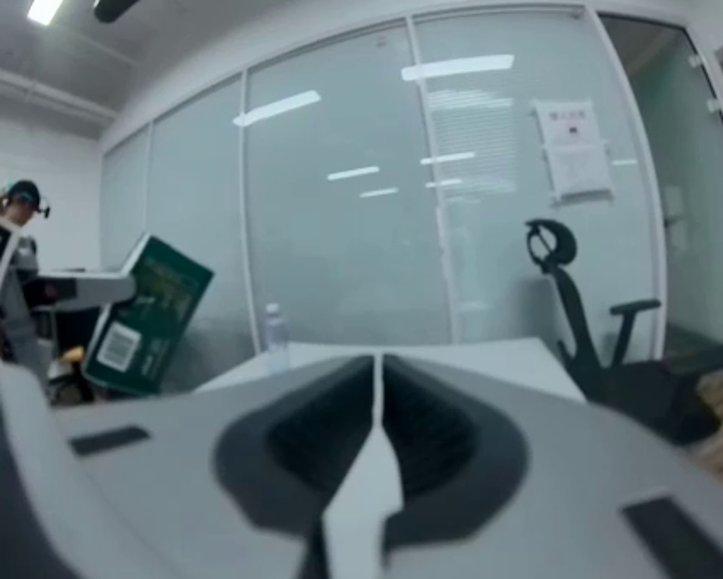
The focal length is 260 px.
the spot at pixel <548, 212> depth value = 91.0 cm
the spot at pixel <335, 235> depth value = 121.4 cm
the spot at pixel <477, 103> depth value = 89.8 cm
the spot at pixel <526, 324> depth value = 102.6 cm
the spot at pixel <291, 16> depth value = 106.5 cm
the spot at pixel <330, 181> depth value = 117.5 cm
